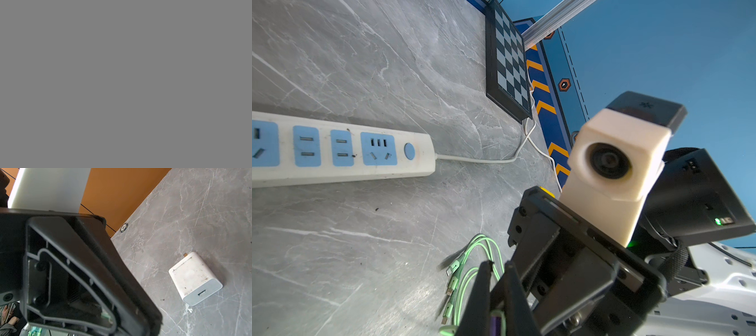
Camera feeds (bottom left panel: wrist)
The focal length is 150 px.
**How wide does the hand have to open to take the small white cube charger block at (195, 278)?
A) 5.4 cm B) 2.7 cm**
A) 5.4 cm

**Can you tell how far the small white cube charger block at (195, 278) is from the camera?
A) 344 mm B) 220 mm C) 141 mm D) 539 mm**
B) 220 mm

